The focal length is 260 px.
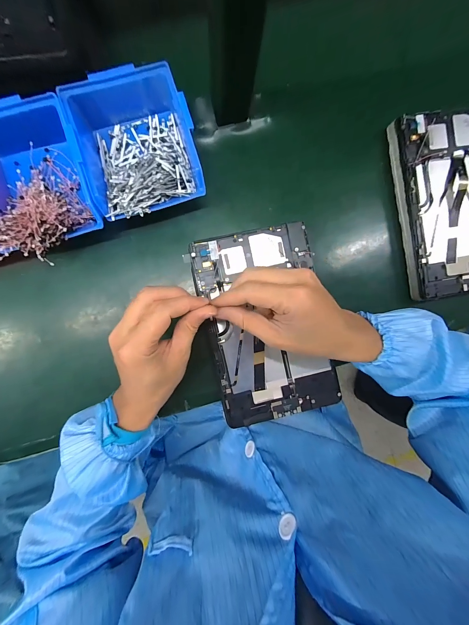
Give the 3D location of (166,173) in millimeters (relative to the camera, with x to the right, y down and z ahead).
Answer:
(-83, -169, 311)

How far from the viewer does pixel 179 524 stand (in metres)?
0.278

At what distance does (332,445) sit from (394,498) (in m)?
0.088

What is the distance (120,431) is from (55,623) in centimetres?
15.7

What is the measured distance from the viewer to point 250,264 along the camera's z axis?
0.325m

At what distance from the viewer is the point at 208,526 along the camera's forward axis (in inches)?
10.39

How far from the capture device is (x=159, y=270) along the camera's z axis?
0.351 metres

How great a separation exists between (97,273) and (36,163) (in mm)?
146

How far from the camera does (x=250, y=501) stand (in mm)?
272

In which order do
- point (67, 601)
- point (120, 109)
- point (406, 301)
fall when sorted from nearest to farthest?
point (67, 601) → point (120, 109) → point (406, 301)

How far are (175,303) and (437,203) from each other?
1.223 feet

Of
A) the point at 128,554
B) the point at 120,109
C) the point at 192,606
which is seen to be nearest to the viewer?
the point at 192,606

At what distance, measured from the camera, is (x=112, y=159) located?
1.074ft

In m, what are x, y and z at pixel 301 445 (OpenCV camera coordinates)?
(0.088, 0.174, 0.335)

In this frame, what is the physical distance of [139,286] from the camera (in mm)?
351

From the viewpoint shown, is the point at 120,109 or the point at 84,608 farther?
the point at 120,109

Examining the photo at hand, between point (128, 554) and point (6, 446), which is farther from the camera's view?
point (6, 446)

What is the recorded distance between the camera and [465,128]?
0.351 metres

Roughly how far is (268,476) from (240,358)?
136mm

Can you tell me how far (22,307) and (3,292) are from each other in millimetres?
29

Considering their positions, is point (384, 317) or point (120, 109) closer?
point (384, 317)

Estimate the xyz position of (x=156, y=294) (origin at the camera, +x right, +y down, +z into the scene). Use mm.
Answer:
(-70, -16, 226)

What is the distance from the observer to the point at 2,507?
48.7 centimetres
